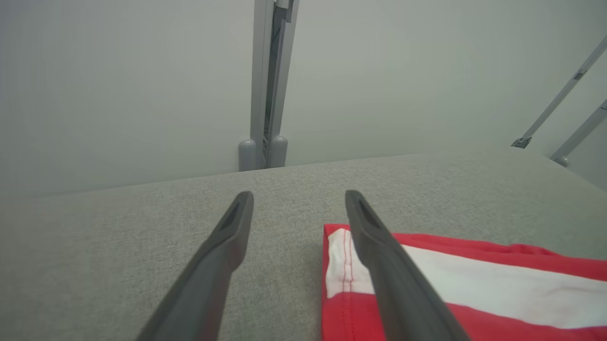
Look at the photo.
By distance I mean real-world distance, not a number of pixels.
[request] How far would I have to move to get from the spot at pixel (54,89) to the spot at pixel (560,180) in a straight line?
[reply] About 86.0 cm.
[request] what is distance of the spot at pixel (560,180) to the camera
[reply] I'd estimate 40.2 cm.
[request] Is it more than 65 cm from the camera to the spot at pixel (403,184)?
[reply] No
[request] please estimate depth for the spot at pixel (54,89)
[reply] The camera is 32.8 cm from the spot at pixel (54,89).
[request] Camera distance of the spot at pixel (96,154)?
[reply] Somewhere near 41.4 cm.
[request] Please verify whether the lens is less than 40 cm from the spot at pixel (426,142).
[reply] No
